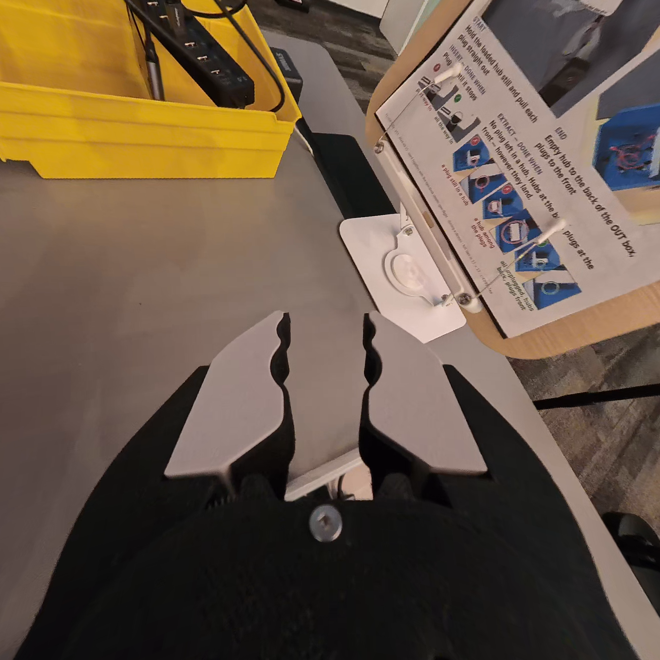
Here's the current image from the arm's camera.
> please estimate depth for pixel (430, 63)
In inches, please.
10.8
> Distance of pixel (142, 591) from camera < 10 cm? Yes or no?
yes
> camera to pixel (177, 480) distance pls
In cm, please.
6.1
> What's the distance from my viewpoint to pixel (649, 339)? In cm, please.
230.5
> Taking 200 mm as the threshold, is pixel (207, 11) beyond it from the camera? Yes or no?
yes
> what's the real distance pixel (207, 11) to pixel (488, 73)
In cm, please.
37.9
